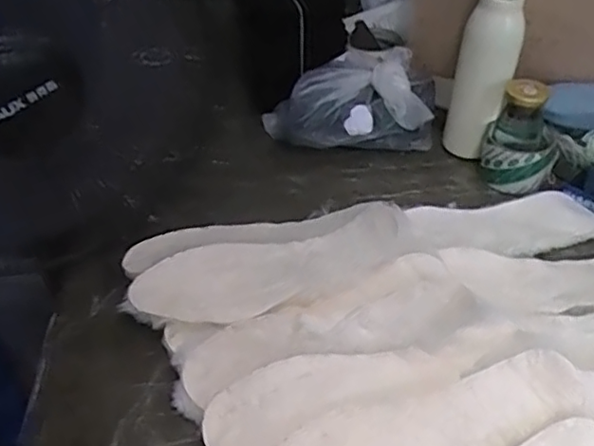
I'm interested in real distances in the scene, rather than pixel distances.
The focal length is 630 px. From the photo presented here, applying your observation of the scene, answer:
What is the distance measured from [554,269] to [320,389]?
292 millimetres

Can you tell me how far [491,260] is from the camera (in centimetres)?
64.4

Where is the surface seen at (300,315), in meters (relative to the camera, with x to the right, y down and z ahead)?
(0.003, 0.085, 0.577)

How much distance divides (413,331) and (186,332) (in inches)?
7.92

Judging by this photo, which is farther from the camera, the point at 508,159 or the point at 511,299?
the point at 508,159

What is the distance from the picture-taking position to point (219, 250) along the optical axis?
613mm

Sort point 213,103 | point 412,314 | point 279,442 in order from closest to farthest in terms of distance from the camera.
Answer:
point 279,442 < point 412,314 < point 213,103

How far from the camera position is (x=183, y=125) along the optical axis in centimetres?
95.9

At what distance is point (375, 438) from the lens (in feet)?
1.587

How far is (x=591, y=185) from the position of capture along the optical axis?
0.697 m

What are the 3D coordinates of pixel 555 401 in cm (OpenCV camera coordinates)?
(20.1, 13.9, 48.7)

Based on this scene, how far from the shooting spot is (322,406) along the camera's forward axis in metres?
0.500

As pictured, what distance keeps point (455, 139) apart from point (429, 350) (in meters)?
0.347

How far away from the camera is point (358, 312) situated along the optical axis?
560 millimetres

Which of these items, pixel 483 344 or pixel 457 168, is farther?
pixel 457 168

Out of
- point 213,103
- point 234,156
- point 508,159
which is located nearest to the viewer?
point 508,159

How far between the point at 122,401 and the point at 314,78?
45.2cm

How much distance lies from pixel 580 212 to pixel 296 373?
0.383m

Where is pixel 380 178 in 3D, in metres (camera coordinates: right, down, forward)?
(0.105, -0.056, 0.794)

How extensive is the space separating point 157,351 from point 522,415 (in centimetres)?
32.4

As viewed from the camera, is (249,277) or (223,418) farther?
(249,277)

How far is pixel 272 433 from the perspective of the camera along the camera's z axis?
48.6 cm

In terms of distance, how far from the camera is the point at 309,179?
2.569 feet
